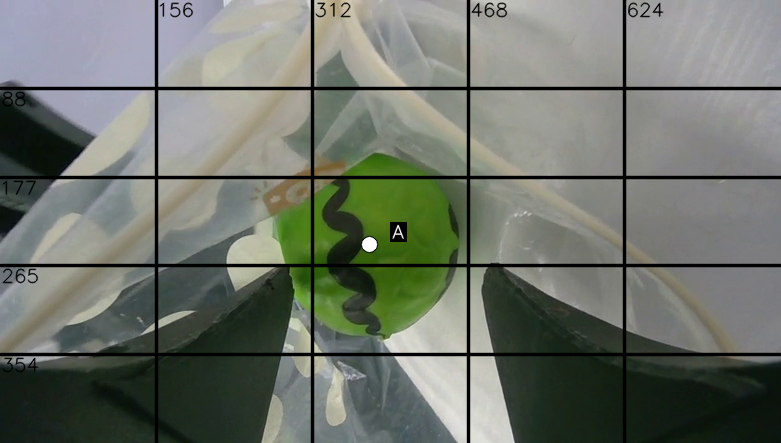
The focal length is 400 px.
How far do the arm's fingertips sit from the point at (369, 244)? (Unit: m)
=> 0.016 metres.
